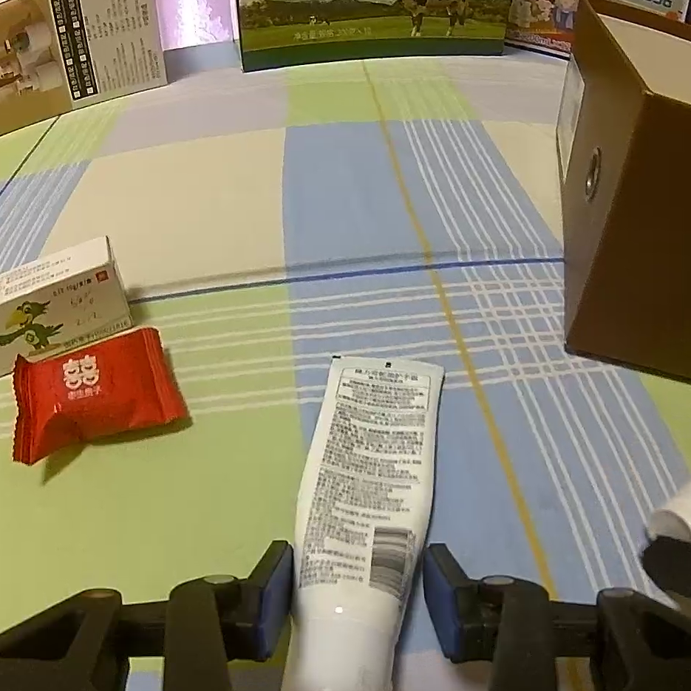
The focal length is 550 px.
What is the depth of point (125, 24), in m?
0.358
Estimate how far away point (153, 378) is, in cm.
20.4
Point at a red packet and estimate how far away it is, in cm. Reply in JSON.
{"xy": [97, 397], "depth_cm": 18.8}
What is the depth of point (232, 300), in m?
0.246
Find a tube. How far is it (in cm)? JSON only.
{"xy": [370, 471], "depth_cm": 17.7}
